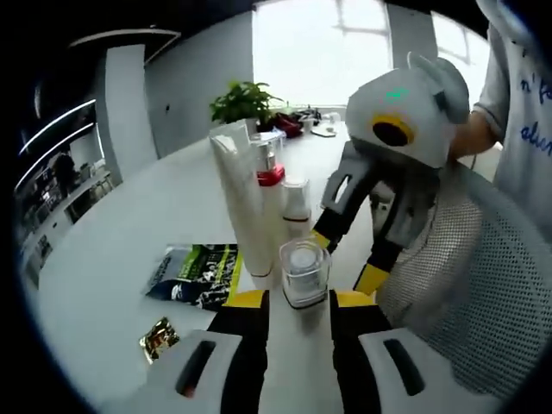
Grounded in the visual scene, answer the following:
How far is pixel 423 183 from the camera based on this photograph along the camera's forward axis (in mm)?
113

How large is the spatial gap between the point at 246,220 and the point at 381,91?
135 mm

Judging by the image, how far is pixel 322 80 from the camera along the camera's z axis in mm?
1850

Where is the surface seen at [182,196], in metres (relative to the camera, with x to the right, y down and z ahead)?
(-0.310, -0.046, 0.437)

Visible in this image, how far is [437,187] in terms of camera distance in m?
0.108

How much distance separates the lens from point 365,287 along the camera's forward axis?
12.9cm

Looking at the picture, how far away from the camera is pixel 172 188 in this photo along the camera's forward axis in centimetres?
49.2

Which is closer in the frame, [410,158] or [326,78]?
[410,158]

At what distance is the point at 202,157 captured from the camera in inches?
29.99

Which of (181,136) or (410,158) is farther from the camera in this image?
(181,136)

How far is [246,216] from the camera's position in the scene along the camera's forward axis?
0.474ft

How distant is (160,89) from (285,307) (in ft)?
11.668

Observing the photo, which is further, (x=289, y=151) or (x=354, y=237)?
(x=289, y=151)

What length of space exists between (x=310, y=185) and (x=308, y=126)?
2.571 ft

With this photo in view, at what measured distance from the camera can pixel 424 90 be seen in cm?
6.8

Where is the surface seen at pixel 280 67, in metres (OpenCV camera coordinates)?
(-0.176, -1.873, 1.810)

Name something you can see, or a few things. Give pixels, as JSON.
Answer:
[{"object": "clear square jar", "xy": [304, 273]}]

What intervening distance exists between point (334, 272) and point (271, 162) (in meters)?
0.159
